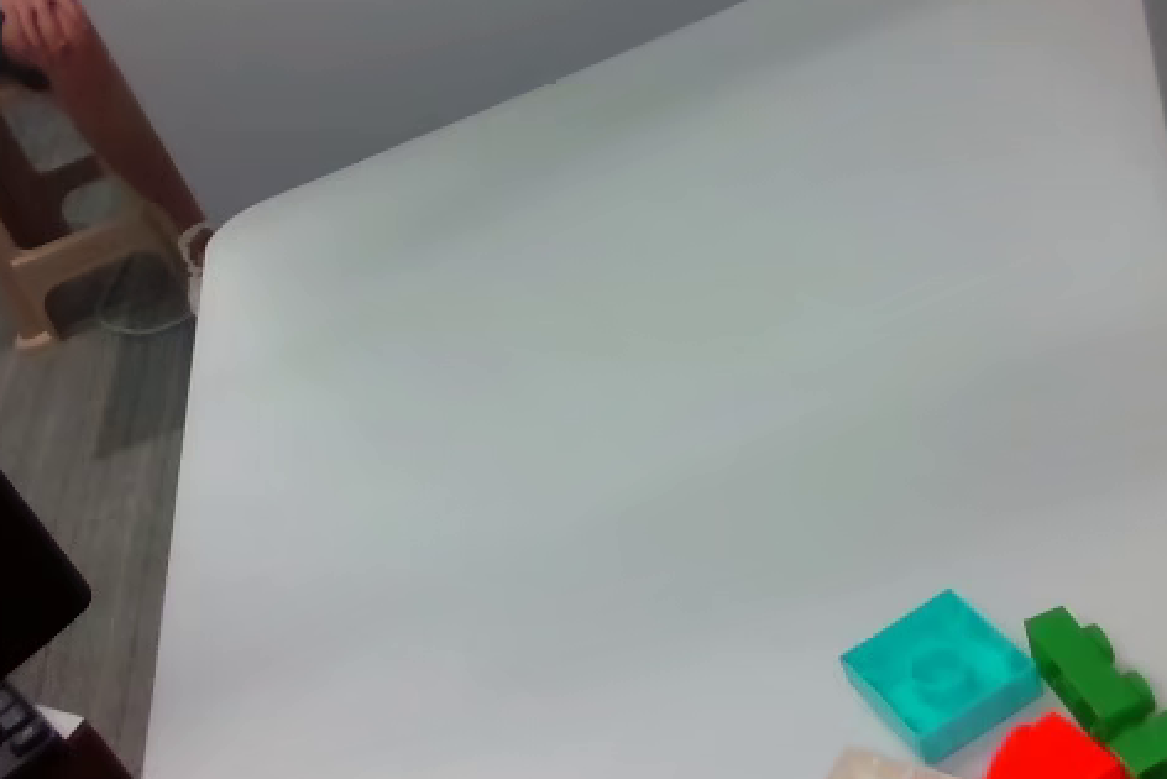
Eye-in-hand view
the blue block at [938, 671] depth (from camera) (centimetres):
33.5
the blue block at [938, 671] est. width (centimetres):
3.2
